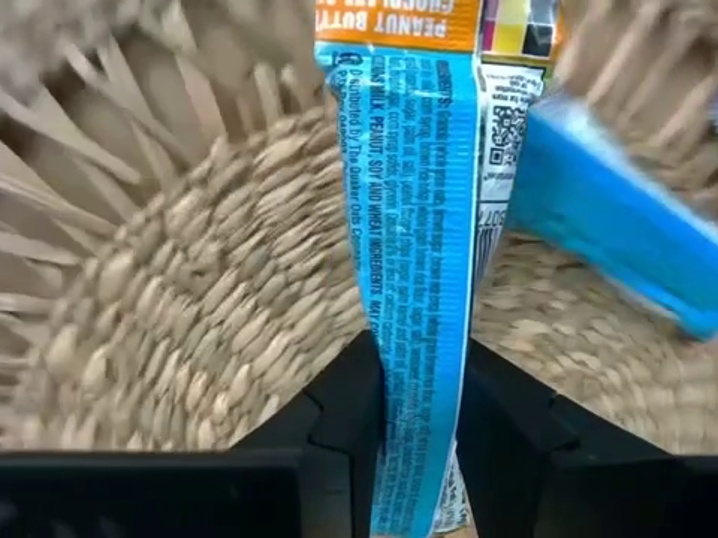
Prompt: So how far is pixel (x=184, y=275) from pixel (x=507, y=470) in metres?
Response: About 0.091 m.

Prompt: Need to know the nearer one: pixel (x=361, y=405) or pixel (x=643, y=29).
Response: Pixel (x=361, y=405) is closer.

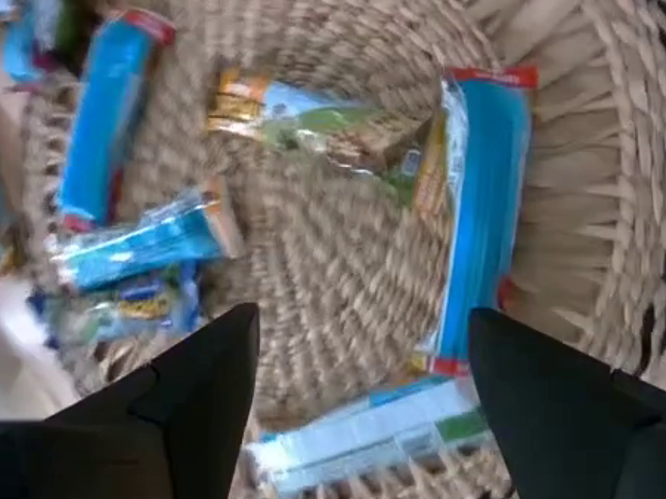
Prompt: So how far is pixel (x=567, y=307) from pixel (x=412, y=18) in metres?
Response: About 0.140 m.

Prompt: Need to know the nearer one: pixel (x=480, y=244) or pixel (x=412, y=18).
Response: Pixel (x=480, y=244) is closer.

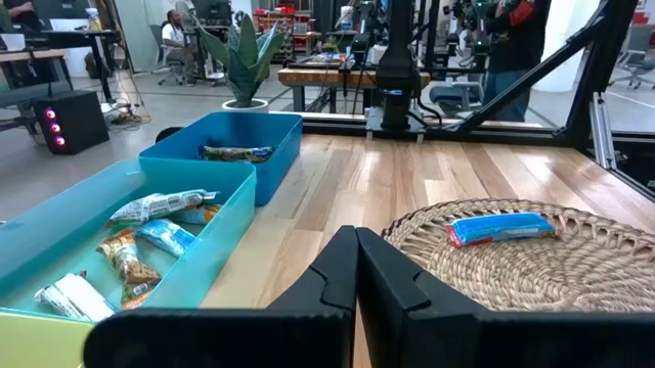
Prompt: So how far is pixel (x=302, y=16) from pixel (x=177, y=201) in metres?
Response: About 4.895 m.

Prompt: Need to know the nearer one: pixel (x=520, y=275) or pixel (x=180, y=57).
Response: Pixel (x=520, y=275) is closer.

